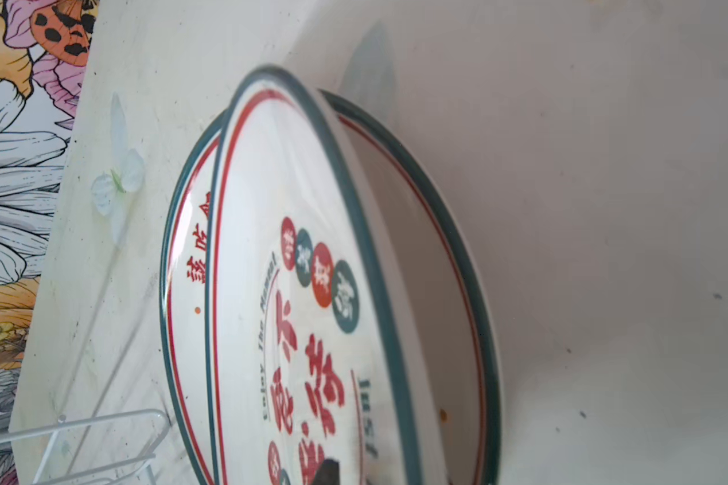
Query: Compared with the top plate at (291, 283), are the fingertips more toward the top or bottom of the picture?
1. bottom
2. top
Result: 1
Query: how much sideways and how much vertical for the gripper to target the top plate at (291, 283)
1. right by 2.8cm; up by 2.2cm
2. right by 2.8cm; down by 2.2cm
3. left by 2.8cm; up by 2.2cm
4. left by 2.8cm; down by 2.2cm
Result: 3
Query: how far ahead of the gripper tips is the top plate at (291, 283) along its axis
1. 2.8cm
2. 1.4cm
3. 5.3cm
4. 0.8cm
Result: 3
